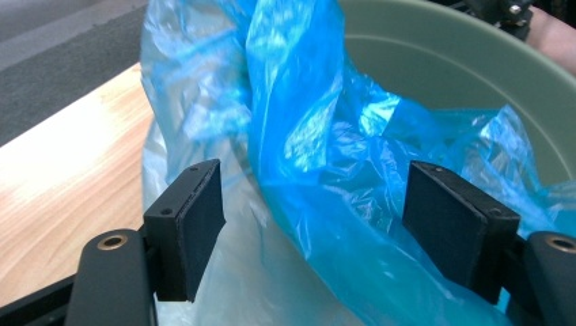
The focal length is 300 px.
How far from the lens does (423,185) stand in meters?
0.09

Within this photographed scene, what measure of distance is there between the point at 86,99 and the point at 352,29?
0.33 m

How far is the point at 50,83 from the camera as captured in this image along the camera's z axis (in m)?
1.24

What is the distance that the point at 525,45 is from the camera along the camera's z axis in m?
0.20

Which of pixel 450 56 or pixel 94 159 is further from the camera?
pixel 94 159

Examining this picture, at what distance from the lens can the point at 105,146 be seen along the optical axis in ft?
1.09

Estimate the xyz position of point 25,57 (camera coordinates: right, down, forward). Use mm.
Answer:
(-1166, -468, 1298)

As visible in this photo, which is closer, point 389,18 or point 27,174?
point 389,18

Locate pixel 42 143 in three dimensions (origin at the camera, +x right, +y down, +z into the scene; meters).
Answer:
(-0.270, -0.022, 0.322)

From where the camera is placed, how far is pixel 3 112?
111.7 cm

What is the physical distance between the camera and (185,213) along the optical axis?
6.9cm

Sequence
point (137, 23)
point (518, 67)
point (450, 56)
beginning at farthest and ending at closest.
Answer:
point (137, 23) > point (450, 56) > point (518, 67)

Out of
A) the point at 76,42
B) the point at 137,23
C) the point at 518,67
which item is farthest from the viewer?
the point at 137,23

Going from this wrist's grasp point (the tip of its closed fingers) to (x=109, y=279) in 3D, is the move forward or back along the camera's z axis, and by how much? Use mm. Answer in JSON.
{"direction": "back", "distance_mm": 60}

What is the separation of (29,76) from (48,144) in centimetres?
128.7

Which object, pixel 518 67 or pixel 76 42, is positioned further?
pixel 76 42

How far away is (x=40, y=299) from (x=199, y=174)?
44 millimetres

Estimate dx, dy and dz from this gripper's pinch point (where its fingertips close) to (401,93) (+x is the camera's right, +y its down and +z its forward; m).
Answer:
(0.086, -0.067, 0.134)

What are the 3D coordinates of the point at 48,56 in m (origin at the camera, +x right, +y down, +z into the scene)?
(-1.089, -0.485, 1.327)

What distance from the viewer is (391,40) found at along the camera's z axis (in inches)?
9.08

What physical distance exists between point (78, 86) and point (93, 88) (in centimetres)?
6.4

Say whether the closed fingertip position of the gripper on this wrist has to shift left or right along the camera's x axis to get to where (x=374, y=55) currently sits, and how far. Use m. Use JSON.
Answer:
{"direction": "right", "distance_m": 0.060}

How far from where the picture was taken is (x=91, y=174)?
30.9 cm

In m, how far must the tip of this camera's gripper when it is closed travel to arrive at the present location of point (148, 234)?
0.06

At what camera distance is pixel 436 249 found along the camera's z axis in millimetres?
85

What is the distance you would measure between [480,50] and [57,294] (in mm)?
266

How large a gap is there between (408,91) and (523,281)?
0.21 metres
